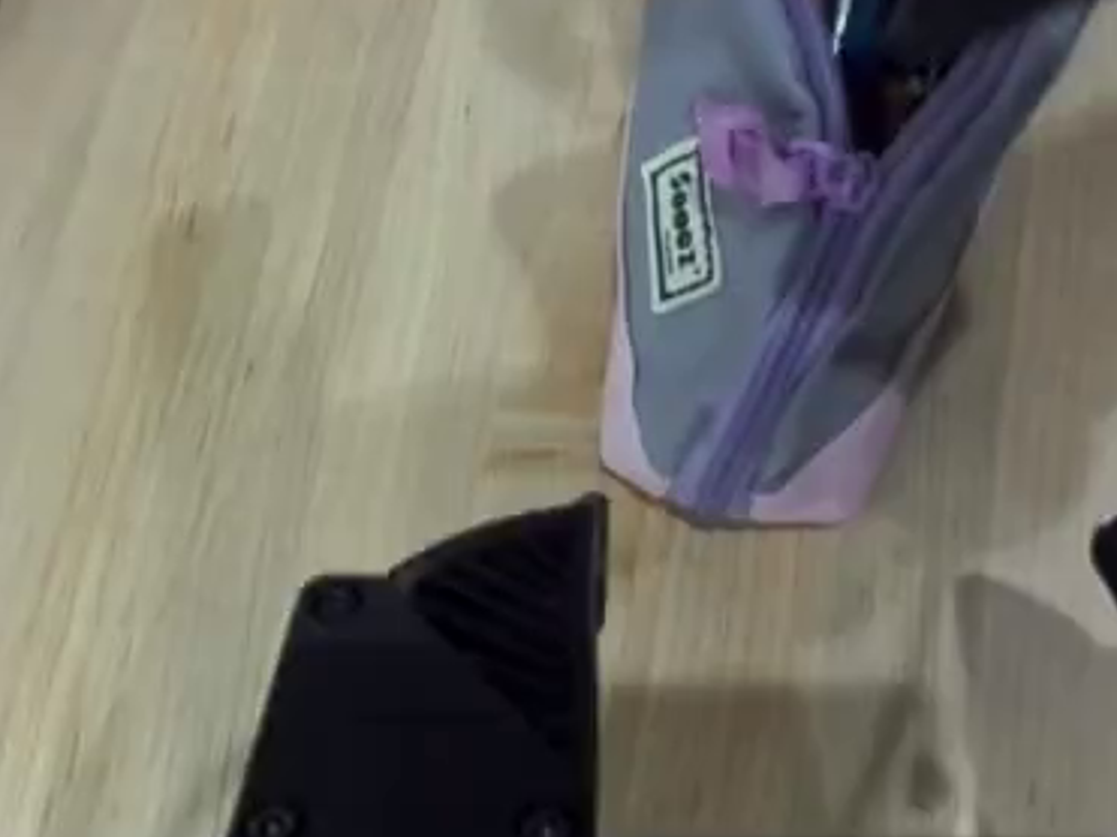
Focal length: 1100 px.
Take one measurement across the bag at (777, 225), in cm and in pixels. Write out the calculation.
Physical size ≈ 8.4 cm
Endpoints: (623, 181), (953, 277)
Apparent size = sqrt((953 - 623)^2 + (277 - 181)^2) = 344 px
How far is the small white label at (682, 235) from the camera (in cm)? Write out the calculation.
Physical size ≈ 3.9 cm
Endpoints: (677, 146), (687, 305)
Apparent size = sqrt((687 - 677)^2 + (305 - 146)^2) = 159 px
Distance = focal length * physical size / apparent size = 1100 * 3.9 / 159 = 27.0 cm
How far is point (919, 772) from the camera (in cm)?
27.8
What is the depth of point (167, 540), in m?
0.299
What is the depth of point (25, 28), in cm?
34.2
